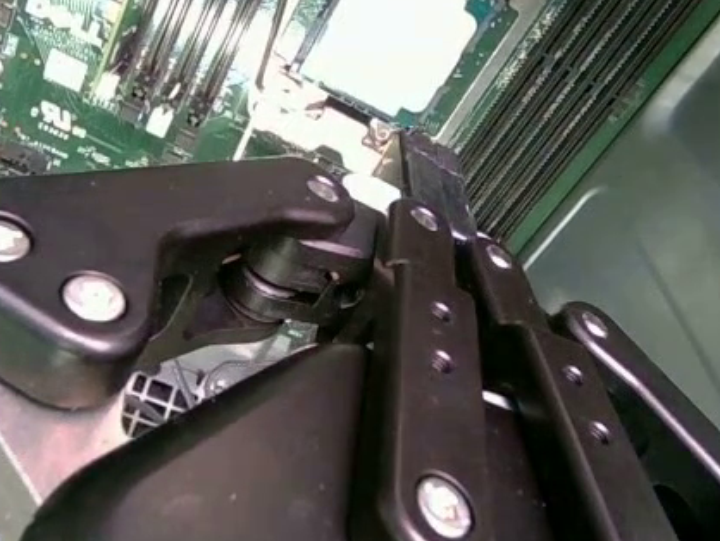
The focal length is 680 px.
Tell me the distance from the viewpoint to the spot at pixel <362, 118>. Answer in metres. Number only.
0.236

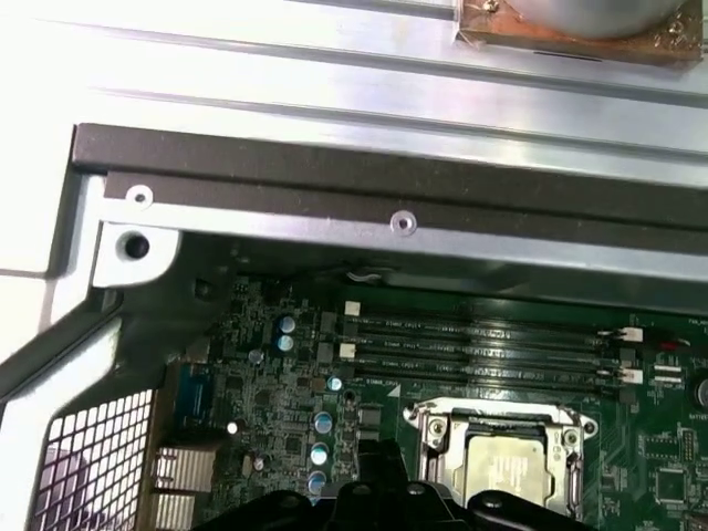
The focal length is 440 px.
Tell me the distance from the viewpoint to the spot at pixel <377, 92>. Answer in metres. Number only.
0.268

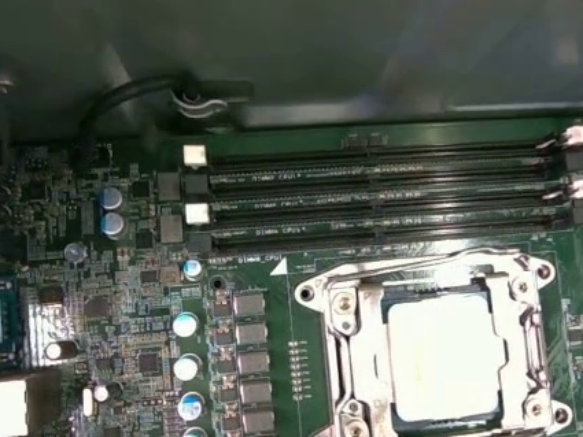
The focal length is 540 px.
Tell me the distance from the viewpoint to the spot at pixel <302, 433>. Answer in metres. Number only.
0.191

